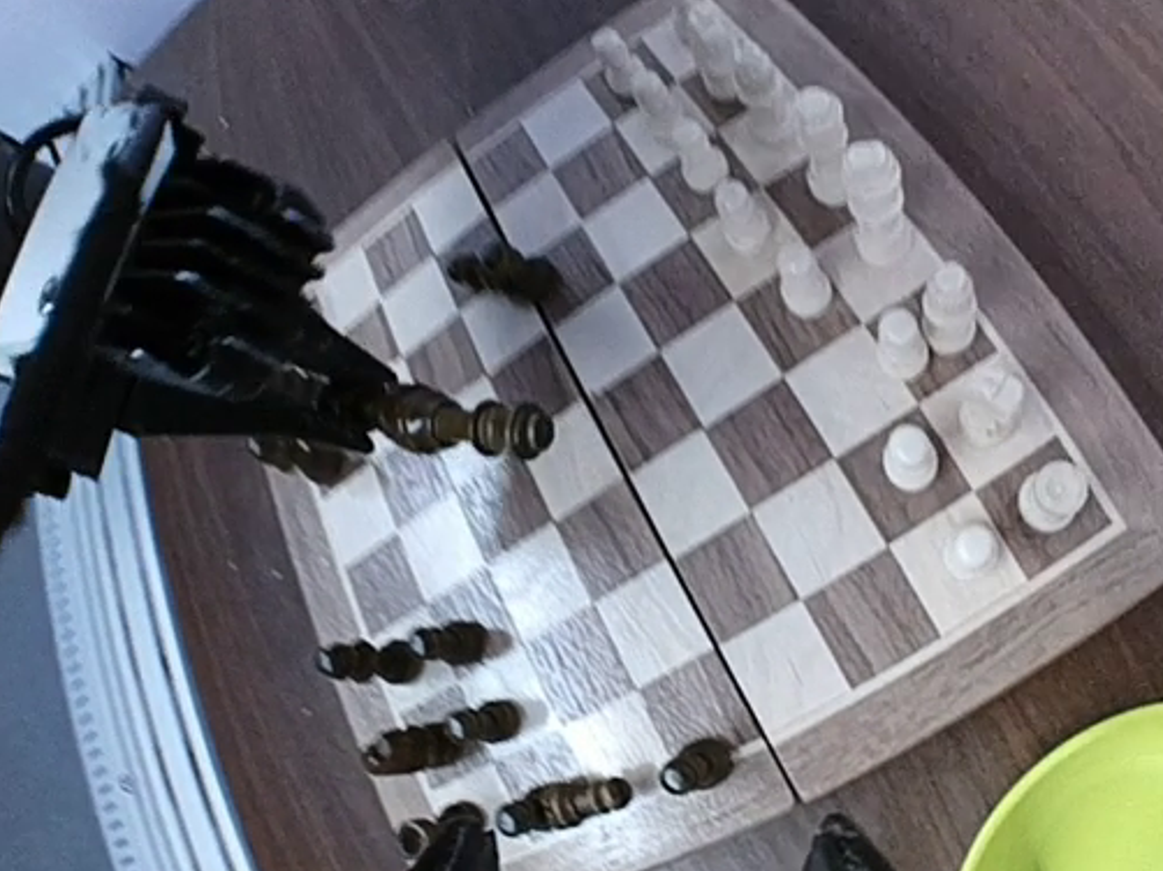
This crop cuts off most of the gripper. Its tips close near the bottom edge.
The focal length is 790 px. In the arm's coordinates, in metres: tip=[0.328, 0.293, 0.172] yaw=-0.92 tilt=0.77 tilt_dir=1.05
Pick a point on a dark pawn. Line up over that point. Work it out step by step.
Dark pawn: pixel (703, 763)
Where the gripper would land: (809, 740)
Error right in the image ≈ -0.027 m
Error up in the image ≈ -0.004 m
Image right, in the arm's axes = (cos(yaw), sin(yaw)) = (cos(-0.92), sin(-0.92)) = (0.606, -0.796)
Image up, in the arm's axes = (-sin(yaw), cos(yaw)) = (0.796, 0.606)
Move = error right × image right + error up × image up = -0.027 × (0.606, -0.796) + (-0.004) × (0.796, 0.606) = (-0.020, 0.019) m
Goal = tip + move = (0.328, 0.293) + (-0.020, 0.019) = (0.308, 0.312) m
Distance to move = √((-0.020)² + 0.019²) = 0.028 m
Lined up before the move (within 0.02 m)? 0.028 ≥ 0.02, so no
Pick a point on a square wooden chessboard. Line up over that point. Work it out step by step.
Square wooden chessboard: pixel (707, 564)
Where the gripper would land: (809, 740)
Error right in the image ≈ -0.029 m
Error up in the image ≈ 0.054 m
Image right, in the arm's axes = (cos(yaw), sin(yaw)) = (cos(-0.92), sin(-0.92)) = (0.606, -0.796)
Image up, in the arm's axes = (-sin(yaw), cos(yaw)) = (0.796, 0.606)
Move = error right × image right + error up × image up = -0.029 × (0.606, -0.796) + 0.054 × (0.796, 0.606) = (0.025, 0.056) m
Goal = tip + move = (0.328, 0.293) + (0.025, 0.056) = (0.353, 0.349) m
Distance to move = √(0.025² + 0.056²) = 0.061 m
Lined up before the move (within 0.02 m)? 0.061 ≥ 0.02, so no
